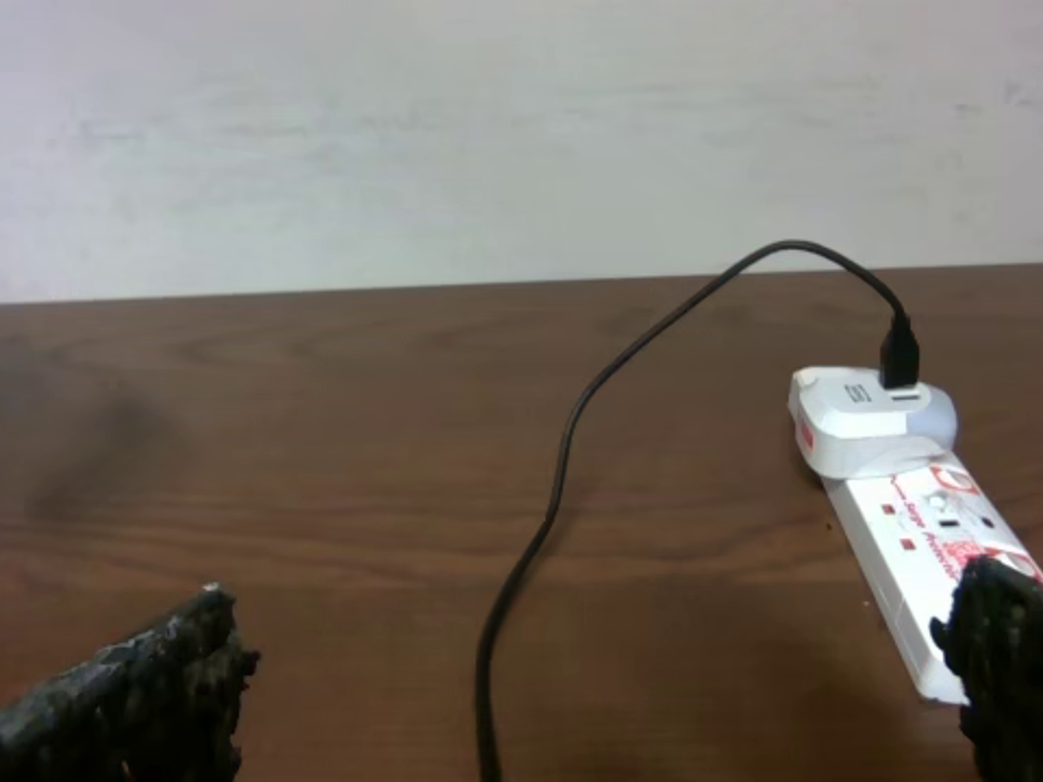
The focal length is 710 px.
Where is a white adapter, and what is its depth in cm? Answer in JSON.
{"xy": [920, 518], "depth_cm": 31.3}
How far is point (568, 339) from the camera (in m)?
0.530
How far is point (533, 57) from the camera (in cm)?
53.3
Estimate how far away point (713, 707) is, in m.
0.268
